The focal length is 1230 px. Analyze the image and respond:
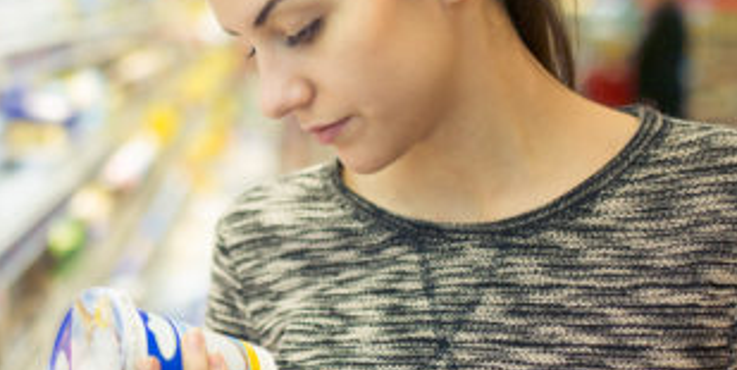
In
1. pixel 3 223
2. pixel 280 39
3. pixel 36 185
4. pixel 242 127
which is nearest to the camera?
pixel 280 39

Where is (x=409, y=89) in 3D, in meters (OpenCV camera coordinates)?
(0.03, -0.08, 1.09)

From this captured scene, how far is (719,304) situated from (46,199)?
1982mm

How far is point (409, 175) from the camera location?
123cm

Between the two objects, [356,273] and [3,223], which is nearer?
[356,273]

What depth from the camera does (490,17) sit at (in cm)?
122

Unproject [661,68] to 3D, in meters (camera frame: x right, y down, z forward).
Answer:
(2.19, -0.89, 9.67)

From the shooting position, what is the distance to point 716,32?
11.9 meters

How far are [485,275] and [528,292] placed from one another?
41 millimetres

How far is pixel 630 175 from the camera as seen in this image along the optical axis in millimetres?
1194

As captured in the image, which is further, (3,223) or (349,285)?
(3,223)

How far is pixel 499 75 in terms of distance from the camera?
1.21m

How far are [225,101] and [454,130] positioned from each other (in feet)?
23.2

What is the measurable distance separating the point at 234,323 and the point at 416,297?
0.23 m

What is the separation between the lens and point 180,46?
5.97 metres

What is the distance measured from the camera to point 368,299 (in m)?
1.20

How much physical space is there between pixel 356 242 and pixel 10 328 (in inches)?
78.3

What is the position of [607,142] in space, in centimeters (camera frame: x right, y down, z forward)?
(23, -4, 122)

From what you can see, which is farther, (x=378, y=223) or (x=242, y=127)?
(x=242, y=127)

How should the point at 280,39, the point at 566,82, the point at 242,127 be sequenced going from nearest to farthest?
the point at 280,39, the point at 566,82, the point at 242,127

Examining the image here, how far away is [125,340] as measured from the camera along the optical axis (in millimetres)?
962

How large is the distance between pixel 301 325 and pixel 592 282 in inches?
11.1

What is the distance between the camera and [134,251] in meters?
4.63
